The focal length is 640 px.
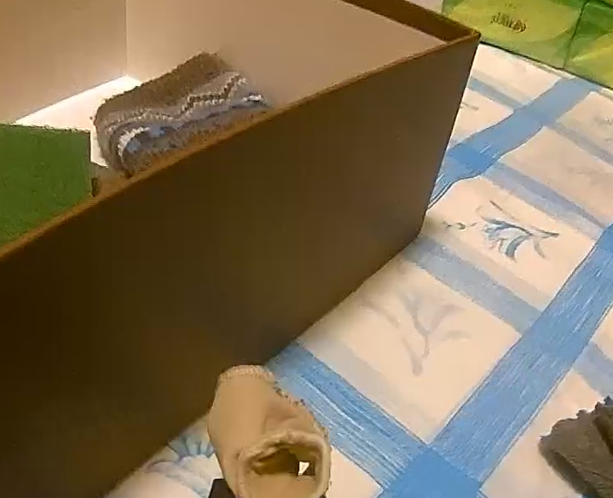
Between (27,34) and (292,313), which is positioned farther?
(27,34)

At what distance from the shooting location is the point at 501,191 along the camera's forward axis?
15.32 inches

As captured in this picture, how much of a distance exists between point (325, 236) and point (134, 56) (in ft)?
0.856

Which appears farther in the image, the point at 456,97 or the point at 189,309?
the point at 456,97

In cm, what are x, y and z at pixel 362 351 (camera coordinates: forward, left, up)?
(27.4, -2.5, -4.4)

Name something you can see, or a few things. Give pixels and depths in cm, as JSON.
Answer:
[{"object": "brown box", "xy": [84, 345], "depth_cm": 15.5}, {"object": "beige cloth", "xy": [268, 456], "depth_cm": 13.6}]

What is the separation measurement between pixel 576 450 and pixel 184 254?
172 mm

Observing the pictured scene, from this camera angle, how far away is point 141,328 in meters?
0.173

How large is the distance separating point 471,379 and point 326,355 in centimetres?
6.5

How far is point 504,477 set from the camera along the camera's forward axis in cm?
23.2

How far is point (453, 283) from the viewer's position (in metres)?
0.316

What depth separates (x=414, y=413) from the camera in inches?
9.91

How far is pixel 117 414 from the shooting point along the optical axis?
0.184 m

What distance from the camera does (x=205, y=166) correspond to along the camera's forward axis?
161 millimetres

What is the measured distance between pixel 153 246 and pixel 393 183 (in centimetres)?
13.8

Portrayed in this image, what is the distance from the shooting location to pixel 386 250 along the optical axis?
0.309 metres

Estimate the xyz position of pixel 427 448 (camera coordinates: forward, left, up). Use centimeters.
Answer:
(23.9, -4.9, -7.8)

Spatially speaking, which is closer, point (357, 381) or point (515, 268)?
point (357, 381)
